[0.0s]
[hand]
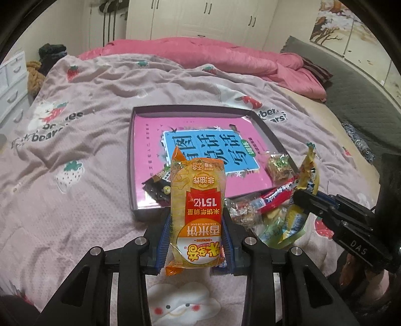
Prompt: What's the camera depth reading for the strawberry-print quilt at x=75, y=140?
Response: 21.8 centimetres

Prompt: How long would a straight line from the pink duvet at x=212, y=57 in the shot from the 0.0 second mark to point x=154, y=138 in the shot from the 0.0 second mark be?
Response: 59.6 centimetres

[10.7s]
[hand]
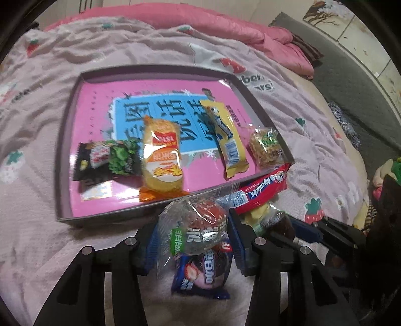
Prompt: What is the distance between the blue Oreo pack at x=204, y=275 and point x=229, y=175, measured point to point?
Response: 11.4 centimetres

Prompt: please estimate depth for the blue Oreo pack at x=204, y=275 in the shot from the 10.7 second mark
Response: 11.4 centimetres

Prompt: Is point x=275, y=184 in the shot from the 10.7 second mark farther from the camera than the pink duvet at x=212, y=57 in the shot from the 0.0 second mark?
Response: no

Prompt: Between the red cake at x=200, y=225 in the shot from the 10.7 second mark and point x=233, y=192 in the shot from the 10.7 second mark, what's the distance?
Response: 7.3 centimetres

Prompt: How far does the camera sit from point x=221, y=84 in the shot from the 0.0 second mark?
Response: 45.4 centimetres

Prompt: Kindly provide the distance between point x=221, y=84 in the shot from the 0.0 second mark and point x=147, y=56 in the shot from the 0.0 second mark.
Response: 31.0 centimetres

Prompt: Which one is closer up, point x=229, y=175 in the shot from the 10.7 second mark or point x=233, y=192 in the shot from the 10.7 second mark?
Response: point x=233, y=192 in the shot from the 10.7 second mark

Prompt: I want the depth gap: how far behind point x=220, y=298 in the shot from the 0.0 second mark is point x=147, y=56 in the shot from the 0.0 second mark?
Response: 31.0 centimetres

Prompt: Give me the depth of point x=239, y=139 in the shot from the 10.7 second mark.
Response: 18.1 centimetres

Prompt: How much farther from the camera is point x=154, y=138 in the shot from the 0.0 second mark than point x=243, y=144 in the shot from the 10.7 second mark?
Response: 5.0 centimetres

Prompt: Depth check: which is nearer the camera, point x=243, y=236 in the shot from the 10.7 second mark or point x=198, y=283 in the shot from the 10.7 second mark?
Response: point x=243, y=236 in the shot from the 10.7 second mark

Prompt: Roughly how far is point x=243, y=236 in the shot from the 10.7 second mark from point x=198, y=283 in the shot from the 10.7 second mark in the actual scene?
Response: 7.0 centimetres

